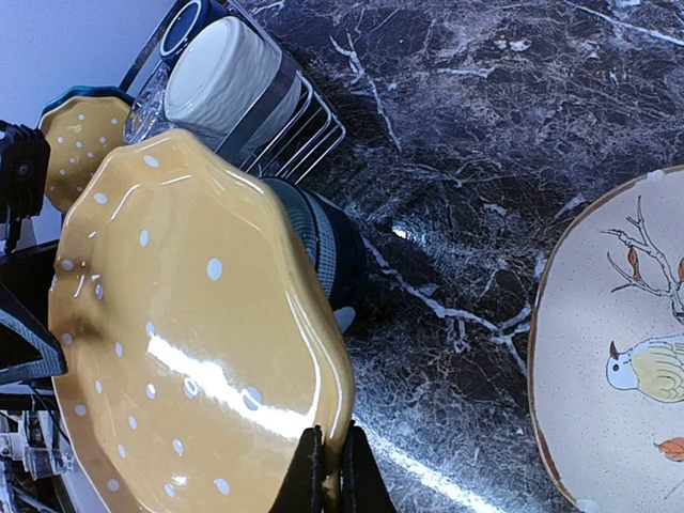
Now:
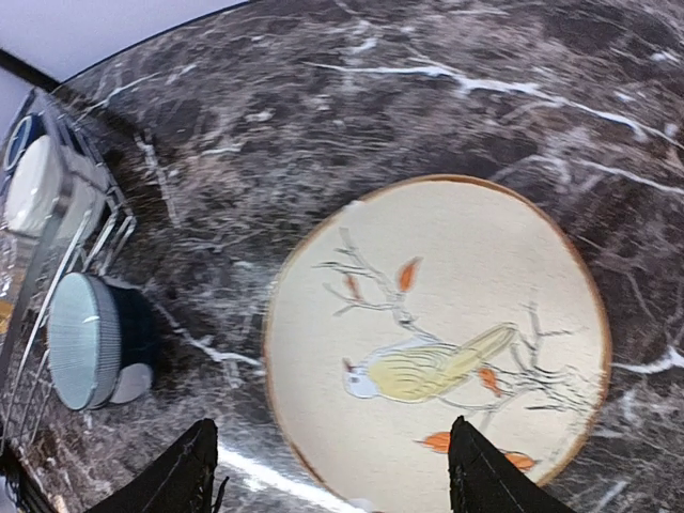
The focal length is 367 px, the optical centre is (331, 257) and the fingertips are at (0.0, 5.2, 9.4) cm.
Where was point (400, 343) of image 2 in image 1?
[670, 336]
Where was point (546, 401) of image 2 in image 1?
out of view
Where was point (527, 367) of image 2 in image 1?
out of view
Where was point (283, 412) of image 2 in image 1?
[537, 392]
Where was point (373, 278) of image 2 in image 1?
[656, 258]
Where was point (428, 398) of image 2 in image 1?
[681, 399]
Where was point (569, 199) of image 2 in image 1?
out of view
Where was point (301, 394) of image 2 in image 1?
[559, 375]
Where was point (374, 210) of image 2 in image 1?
[670, 183]
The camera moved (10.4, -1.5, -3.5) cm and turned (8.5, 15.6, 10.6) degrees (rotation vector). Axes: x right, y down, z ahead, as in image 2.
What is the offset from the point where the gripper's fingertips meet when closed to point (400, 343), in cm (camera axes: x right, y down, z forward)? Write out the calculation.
Match in image 1: (670, 336)
Lens distortion: too large to triangulate
Depth ≈ 20.7 cm
Right of the camera ≈ 4.0 cm
Down from the camera ≈ 5.0 cm
Offset = (right, down, depth) - fingertips = (4.0, 5.0, 20.7) - (0.0, 5.2, 9.4) = (4.0, -0.2, 11.3) cm
Between the fingers? no
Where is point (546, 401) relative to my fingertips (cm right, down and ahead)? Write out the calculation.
Match in image 1: out of view, so can't triangulate
Depth ≈ 16.5 cm
Right of the camera ≈ 11.6 cm
Down from the camera ≈ 7.8 cm
Offset = (right, down, depth) - fingertips = (11.6, 7.8, 16.5) - (0.0, 5.2, 9.4) = (11.6, 2.6, 7.1) cm
Between the fingers? no
